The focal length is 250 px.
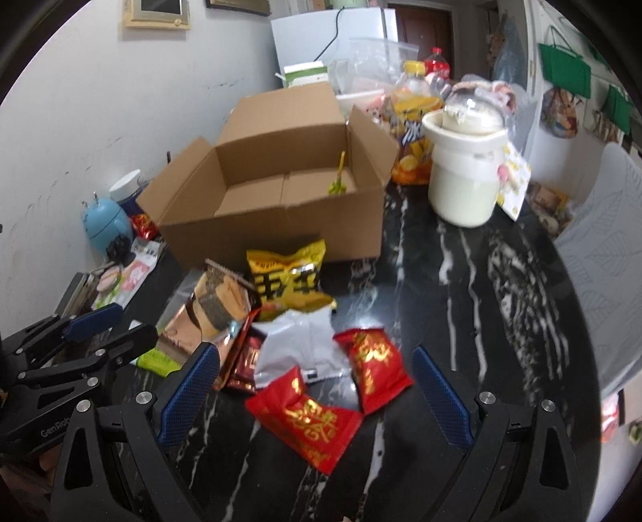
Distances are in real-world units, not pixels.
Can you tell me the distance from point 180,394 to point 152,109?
62.8cm

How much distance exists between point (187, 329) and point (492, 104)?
1.308 ft

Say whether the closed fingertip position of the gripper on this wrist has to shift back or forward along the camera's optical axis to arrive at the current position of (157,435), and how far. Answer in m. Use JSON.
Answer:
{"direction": "back", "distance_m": 0.078}

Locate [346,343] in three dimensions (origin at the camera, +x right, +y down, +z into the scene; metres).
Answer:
(0.023, 0.052, 0.180)

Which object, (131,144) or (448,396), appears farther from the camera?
(131,144)

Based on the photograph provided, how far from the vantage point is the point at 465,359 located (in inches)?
6.95

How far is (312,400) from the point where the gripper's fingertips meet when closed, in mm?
58

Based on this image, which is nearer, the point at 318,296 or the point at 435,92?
the point at 318,296

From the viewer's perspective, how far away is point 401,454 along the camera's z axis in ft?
0.451

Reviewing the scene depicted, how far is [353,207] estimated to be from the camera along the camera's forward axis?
214mm

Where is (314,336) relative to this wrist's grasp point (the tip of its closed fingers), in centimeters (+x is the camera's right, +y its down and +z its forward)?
(-0.2, 1.2, 6.0)

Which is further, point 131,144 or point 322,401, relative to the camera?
point 131,144

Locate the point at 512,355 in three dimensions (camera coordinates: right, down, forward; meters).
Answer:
(0.183, 0.075, 0.167)

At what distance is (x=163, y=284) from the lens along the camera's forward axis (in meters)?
0.285

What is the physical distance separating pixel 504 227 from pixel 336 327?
0.282 meters

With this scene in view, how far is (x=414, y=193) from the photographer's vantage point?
0.343 meters

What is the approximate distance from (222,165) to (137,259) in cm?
22.3

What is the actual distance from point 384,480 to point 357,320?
0.142 meters

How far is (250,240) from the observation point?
23.4 centimetres

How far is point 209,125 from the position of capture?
0.599m

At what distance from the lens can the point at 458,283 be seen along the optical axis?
228 mm

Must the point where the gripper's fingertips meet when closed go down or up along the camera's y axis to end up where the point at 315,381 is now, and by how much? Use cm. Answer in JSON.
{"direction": "down", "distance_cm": 5.0}

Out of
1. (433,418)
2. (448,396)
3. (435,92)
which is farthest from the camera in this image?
(435,92)

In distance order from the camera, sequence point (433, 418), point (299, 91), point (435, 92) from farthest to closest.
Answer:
point (299, 91), point (435, 92), point (433, 418)

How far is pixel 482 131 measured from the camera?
0.592ft

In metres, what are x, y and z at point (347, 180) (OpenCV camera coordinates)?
(0.051, -0.151, 0.380)

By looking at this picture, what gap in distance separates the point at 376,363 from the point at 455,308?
11.0cm
